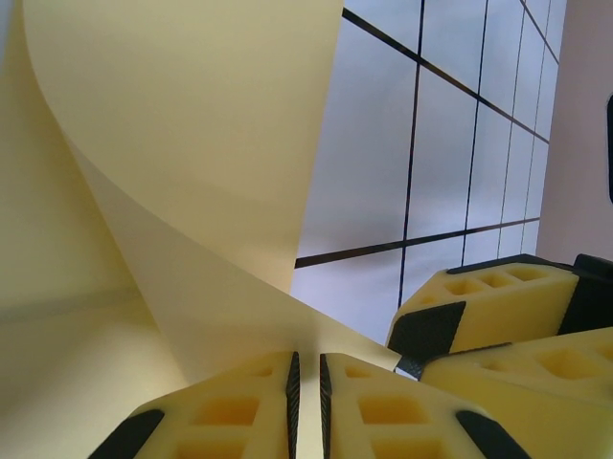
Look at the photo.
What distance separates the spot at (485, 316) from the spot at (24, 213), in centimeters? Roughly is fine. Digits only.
12

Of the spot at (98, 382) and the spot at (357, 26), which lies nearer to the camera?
spot at (98, 382)

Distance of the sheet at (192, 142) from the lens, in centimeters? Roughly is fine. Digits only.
11

